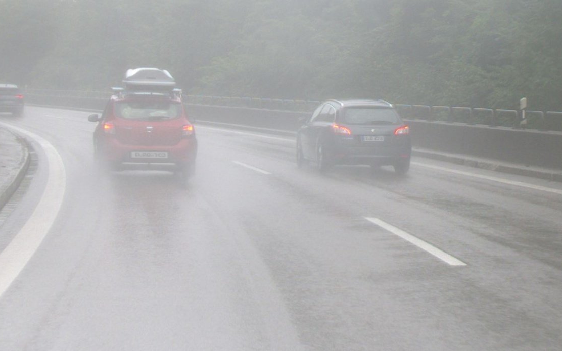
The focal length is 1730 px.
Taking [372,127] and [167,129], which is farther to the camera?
[372,127]

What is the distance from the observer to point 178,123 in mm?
28761

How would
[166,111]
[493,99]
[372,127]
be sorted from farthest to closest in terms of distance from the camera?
[493,99] → [372,127] → [166,111]

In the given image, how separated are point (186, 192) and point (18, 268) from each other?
14.1 m

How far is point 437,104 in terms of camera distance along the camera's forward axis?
70662mm

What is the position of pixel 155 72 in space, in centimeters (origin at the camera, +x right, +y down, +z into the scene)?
(-210, -171, 2886)

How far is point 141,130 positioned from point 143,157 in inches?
17.4

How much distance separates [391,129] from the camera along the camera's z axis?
32677mm

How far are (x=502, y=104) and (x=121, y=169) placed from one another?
3165 cm

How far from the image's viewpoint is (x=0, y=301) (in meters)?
12.7

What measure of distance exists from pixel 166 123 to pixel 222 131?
94cm

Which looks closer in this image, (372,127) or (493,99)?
(372,127)

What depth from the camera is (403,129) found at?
32.7 m

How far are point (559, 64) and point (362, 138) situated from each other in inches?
725

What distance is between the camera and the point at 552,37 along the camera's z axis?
2018 inches

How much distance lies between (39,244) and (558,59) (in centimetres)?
3425

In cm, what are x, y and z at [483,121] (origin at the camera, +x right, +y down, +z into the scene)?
(751, -200, 6424)

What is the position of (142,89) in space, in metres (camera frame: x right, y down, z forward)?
(-2.36, -1.46, 29.47)

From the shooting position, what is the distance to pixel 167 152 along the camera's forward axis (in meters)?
28.7

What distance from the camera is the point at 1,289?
1348 centimetres

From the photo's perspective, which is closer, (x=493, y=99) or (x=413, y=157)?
(x=413, y=157)

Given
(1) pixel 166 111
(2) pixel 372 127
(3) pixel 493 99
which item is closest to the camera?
(1) pixel 166 111

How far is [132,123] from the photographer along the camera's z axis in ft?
94.1
